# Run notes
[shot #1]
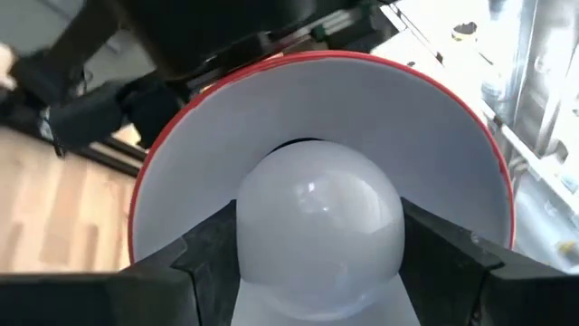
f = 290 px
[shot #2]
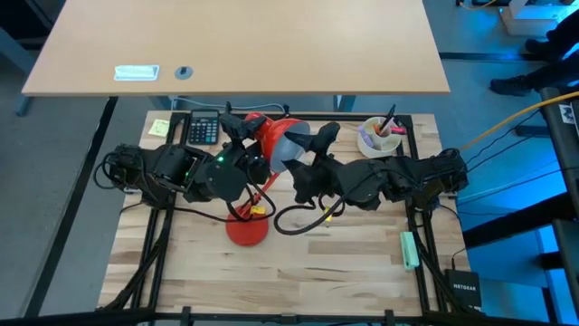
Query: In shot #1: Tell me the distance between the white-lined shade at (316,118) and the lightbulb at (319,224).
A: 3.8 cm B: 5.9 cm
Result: A
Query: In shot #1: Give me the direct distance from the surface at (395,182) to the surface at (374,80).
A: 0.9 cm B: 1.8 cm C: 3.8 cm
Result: C
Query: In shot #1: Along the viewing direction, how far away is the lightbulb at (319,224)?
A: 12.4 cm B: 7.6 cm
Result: B
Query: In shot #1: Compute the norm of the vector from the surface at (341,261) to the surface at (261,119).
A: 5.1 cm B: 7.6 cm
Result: A
